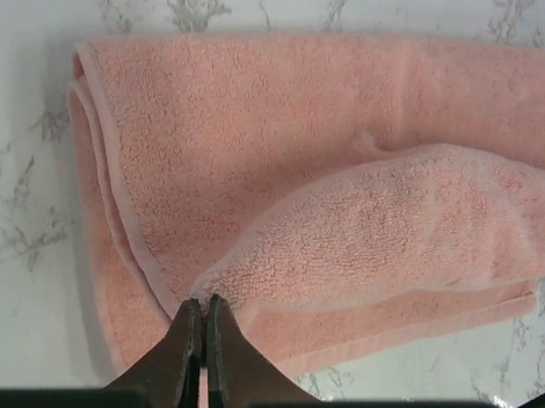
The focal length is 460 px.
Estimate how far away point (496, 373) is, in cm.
38.9
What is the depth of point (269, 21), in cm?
25.1
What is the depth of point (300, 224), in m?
0.171
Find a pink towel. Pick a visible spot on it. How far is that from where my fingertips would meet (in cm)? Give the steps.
Where the fingertips would meet: at (204, 310), depth ≈ 14.9 cm
Pink towel: at (394, 184), depth ≈ 20.1 cm
Ahead = object depth − fingertip depth = 20.1 − 14.9 = 5.2 cm
Right of the fingertips ≈ 8.4 cm
Down from the fingertips ≈ -4.9 cm
Straight-line distance = √(ahead² + right² + down²) = √(5.2² + 8.4² + (-4.9)²) = 11.0 cm
